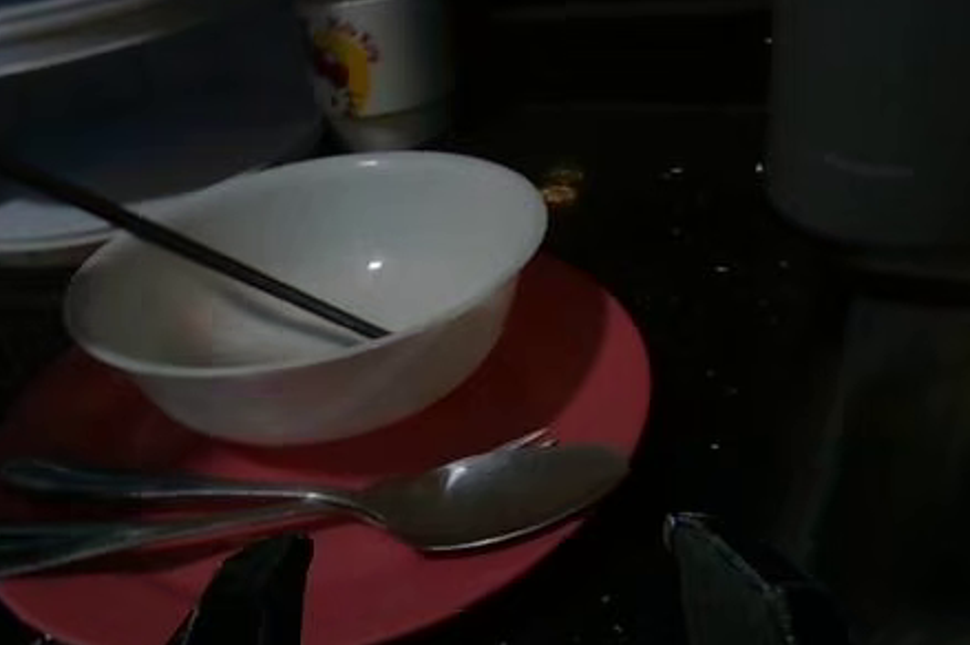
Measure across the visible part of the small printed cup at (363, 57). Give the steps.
Physical size ~ 7.3 cm
Edge pixels: (312, 60), (451, 53)
Size in pixels = sqrt((451 - 312)**2 + (60 - 53)**2) = 139 px
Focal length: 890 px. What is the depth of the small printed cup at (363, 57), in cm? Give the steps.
Distance from the camera = focal length * physical size / size in pixels = 890 * 7.3 / 139 = 46.7 cm
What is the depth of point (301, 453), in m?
0.272
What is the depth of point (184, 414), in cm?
25.9
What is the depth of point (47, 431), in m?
0.297
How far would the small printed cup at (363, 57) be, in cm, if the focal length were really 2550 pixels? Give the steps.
Distance from the camera = focal length * physical size / size in pixels = 2550 * 7.3 / 139 = 133.9 cm
